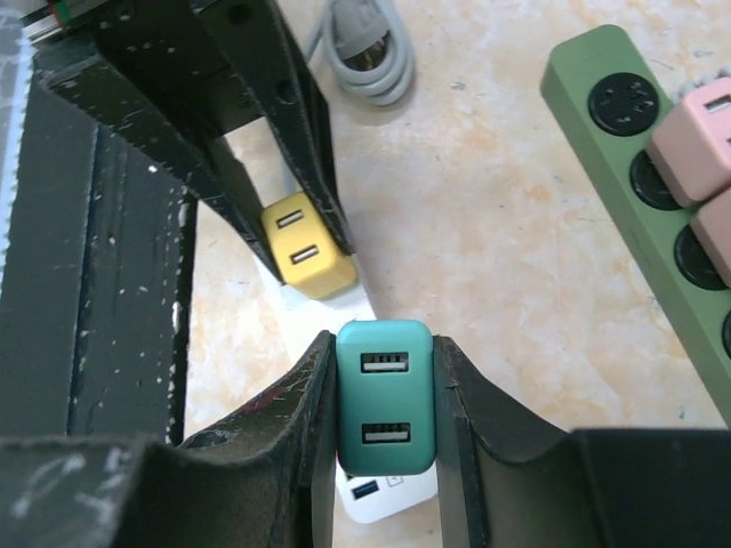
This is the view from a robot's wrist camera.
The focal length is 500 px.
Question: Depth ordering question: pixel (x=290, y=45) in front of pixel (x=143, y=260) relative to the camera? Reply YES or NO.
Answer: YES

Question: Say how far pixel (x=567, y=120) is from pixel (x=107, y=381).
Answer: They're about 30.6 centimetres apart.

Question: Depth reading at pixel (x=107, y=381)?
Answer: It's roughly 30.1 centimetres from the lens.

